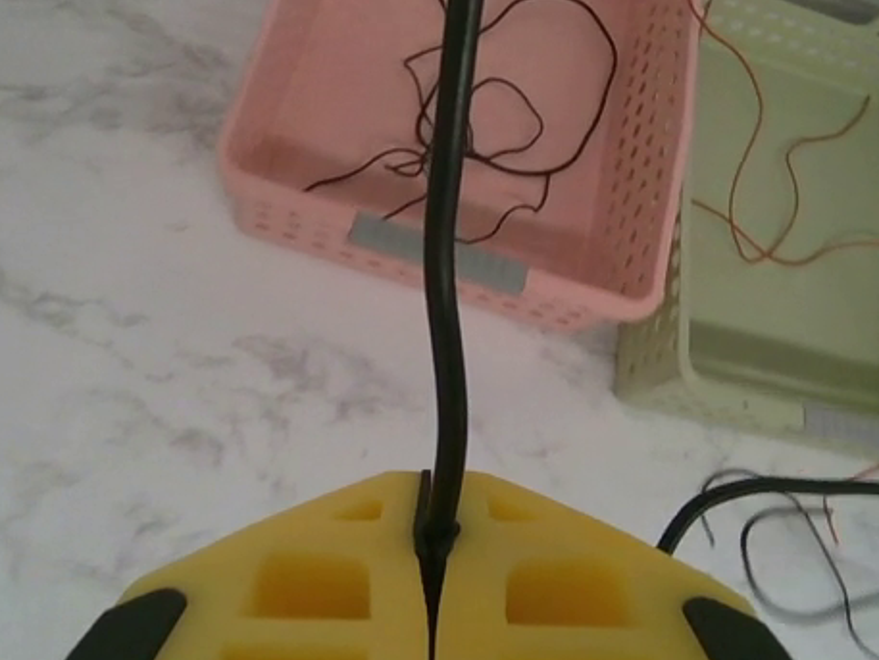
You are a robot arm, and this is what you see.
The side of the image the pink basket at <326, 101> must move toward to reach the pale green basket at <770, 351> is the right.
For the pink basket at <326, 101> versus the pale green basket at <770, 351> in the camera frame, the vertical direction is up.
